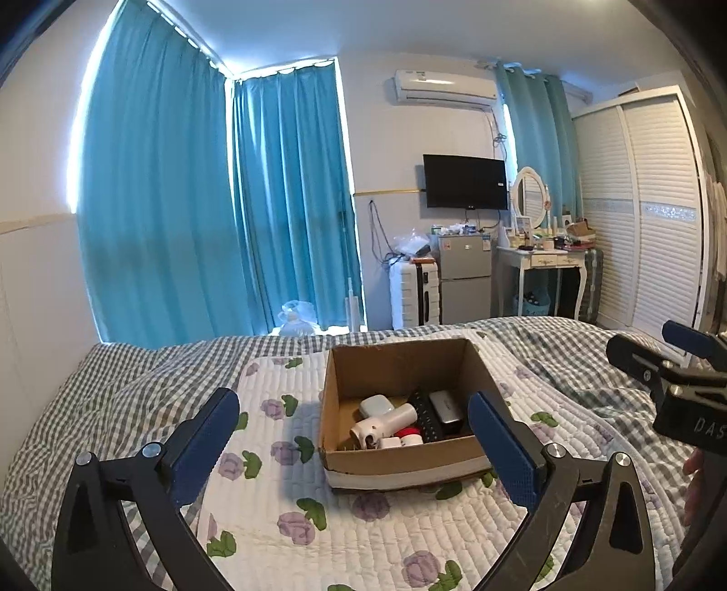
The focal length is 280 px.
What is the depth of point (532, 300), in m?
1.933
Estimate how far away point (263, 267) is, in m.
2.232
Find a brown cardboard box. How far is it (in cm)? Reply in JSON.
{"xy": [401, 370], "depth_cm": 43.5}
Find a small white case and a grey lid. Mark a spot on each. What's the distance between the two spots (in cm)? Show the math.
Small white case: pixel (376, 405), depth ≈ 41.3 cm
Grey lid: pixel (448, 406), depth ≈ 37.9 cm
Gap across the image ≈ 10.4 cm
Depth gap = 41.3 - 37.9 = 3.4 cm
Straight-line distance = sqrt(gap across the image^2 + depth gap^2) = sqrt(10.4^2 + 3.4^2) = 10.9 cm
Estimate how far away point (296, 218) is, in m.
2.150
